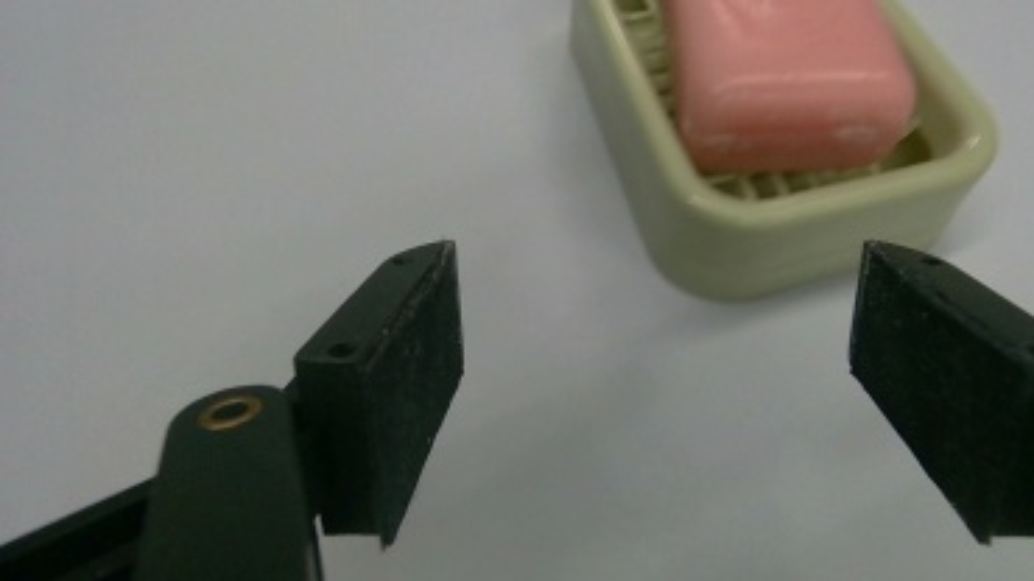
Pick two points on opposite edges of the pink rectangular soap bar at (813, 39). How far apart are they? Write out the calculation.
True size ≈ 5.4 cm
Edge pixels: (670, 52), (893, 33)
Apparent size = √((893 - 670)² + (52 - 33)²) = 224 px
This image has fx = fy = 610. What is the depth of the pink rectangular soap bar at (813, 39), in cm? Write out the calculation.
Depth = focal length · true size / apparent size = 610 · 5.4 / 224 = 14.7 cm
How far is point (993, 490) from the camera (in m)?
0.071
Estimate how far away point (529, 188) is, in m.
0.176
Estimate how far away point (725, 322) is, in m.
0.153
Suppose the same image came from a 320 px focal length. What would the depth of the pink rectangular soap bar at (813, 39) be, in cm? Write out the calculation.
Depth = focal length · true size / apparent size = 320 · 5.4 / 224 = 7.7 cm
